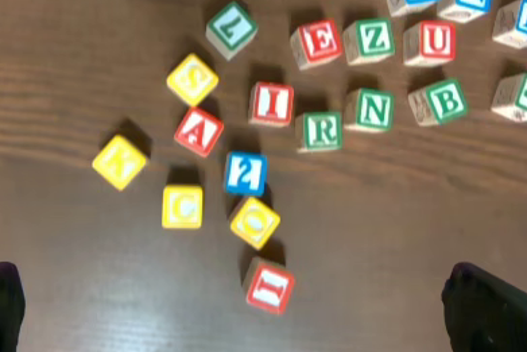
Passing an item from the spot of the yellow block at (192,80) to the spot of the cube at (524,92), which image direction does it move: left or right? right
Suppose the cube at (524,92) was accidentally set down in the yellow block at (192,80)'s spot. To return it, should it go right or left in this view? right
